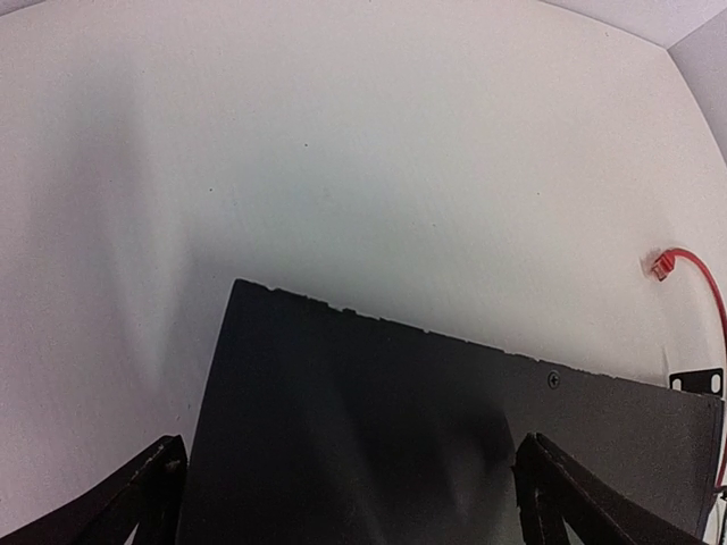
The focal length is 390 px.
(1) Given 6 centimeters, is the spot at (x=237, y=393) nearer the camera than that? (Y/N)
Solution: N
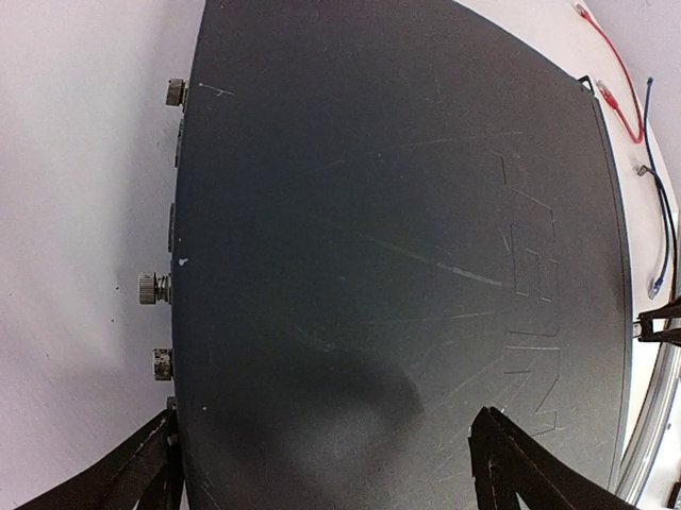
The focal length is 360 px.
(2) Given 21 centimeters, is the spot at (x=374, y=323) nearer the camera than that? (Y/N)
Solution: Y
